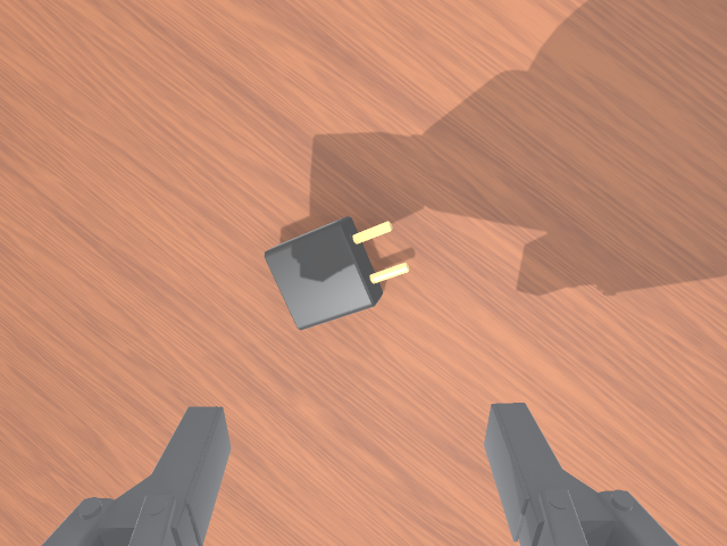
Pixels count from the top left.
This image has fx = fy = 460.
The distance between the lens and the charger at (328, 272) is 20 cm.
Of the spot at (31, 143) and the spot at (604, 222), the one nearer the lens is the spot at (604, 222).
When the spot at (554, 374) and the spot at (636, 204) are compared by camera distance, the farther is the spot at (554, 374).
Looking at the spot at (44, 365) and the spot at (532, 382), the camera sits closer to the spot at (532, 382).
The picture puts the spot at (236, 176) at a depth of 21 cm.
